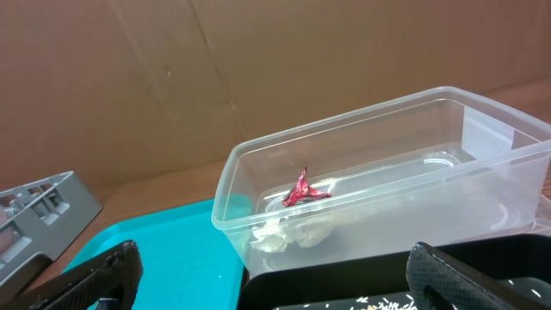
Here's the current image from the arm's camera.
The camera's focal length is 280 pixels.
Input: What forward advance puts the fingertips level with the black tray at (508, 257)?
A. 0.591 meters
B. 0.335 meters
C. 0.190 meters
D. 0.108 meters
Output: D
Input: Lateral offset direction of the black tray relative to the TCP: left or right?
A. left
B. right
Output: B
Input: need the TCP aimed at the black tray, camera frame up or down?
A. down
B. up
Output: A
